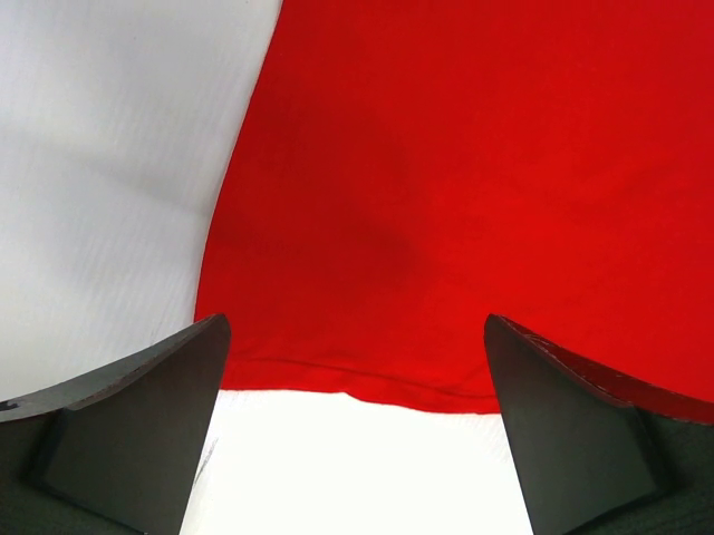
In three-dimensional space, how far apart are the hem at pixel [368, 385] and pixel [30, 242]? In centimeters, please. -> That's roughly 15.2cm.
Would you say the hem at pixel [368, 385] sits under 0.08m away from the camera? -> no
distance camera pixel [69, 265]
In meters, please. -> Around 0.168m.
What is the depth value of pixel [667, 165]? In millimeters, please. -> Somewhere near 197mm.
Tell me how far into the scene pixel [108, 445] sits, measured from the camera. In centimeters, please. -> Close to 7.9cm.
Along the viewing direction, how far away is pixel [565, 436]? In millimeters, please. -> 89mm from the camera.
